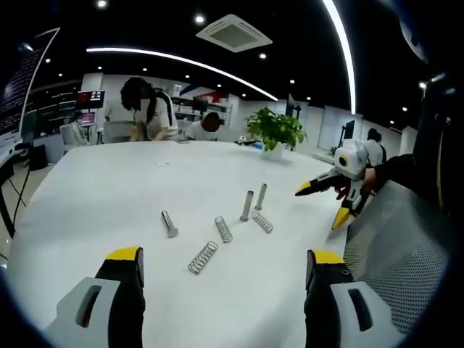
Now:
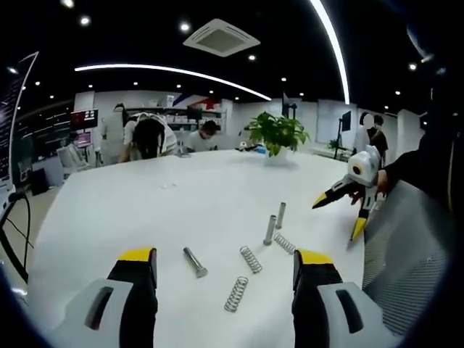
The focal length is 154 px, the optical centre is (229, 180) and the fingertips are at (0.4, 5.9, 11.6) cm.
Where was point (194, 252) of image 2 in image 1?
[170, 216]
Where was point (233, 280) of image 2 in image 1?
[203, 244]
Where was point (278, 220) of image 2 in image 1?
[258, 201]
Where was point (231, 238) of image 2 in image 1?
[209, 210]
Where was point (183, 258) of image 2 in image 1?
[160, 219]
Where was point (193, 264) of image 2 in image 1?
[166, 224]
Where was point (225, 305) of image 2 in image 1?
[188, 265]
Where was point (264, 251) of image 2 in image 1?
[239, 225]
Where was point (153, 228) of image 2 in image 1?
[139, 196]
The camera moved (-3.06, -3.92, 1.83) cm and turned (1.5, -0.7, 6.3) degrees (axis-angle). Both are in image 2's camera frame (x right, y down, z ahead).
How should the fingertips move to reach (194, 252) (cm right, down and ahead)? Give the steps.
Match in image 1: (170, 216)
Lens distortion: too large to triangulate
Depth by eye ≈ 23.1 cm
Right of the camera ≈ -5.9 cm
Down from the camera ≈ 12.0 cm
From the fingertips = (right, down, depth) - fingertips = (-5.9, 12.0, 23.1) - (0.4, 5.9, 11.6) = (-6.3, 6.1, 11.5) cm
Between the fingers? no
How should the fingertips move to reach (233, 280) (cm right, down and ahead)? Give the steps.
Match in image 1: (203, 244)
Lens distortion: too large to triangulate
Depth by eye ≈ 18.2 cm
Right of the camera ≈ 0.6 cm
Down from the camera ≈ 14.0 cm
From the fingertips = (right, down, depth) - fingertips = (0.6, 14.0, 18.2) - (0.4, 5.9, 11.6) = (0.2, 8.1, 6.6) cm
Between the fingers? no
